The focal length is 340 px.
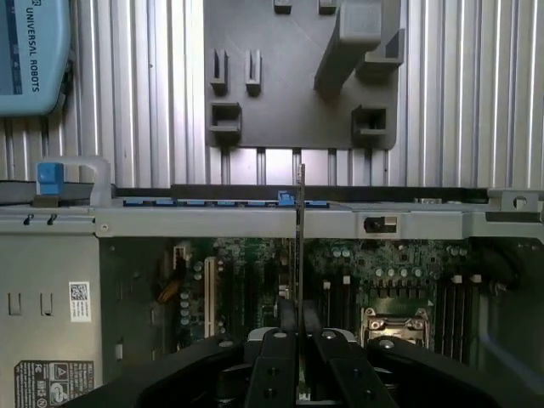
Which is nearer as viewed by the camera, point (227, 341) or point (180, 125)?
point (227, 341)

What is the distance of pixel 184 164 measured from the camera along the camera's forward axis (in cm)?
37.2

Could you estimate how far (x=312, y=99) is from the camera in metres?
0.361

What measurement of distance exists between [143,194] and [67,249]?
0.168m

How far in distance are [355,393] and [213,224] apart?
5.55 inches

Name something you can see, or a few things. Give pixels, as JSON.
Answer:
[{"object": "ram", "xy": [299, 239]}]

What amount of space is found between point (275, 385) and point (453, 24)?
42.7 centimetres

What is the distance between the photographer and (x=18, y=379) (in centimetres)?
21.2

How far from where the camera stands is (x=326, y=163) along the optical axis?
37.2 centimetres

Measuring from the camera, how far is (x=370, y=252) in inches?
14.02

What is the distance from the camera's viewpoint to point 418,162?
0.372 metres

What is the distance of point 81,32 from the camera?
0.362 metres

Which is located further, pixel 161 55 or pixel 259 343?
pixel 161 55

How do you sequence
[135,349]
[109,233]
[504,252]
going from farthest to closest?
[504,252], [135,349], [109,233]

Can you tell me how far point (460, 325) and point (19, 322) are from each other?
397 millimetres

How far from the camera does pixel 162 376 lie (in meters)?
0.082

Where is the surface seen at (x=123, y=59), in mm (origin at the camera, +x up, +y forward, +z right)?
(162, 364, -162)

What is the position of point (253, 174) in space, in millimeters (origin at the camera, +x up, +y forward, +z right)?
(37, 373, -20)
